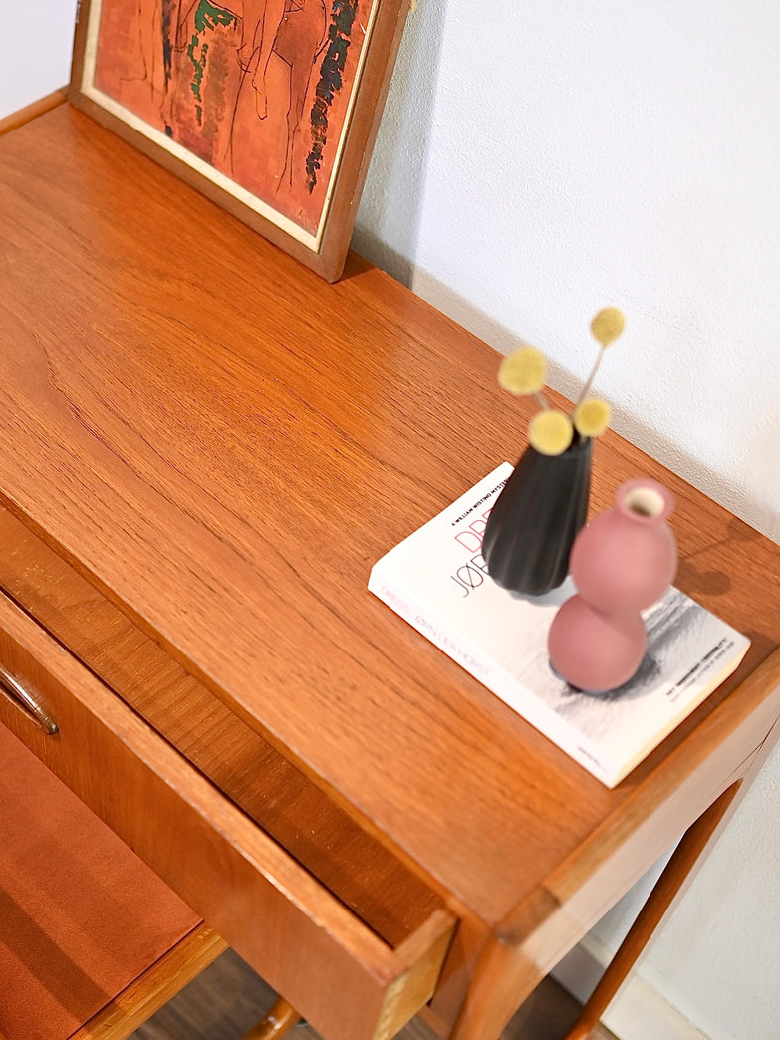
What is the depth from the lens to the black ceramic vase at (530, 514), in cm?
82.8
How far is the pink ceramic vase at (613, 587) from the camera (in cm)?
77.4
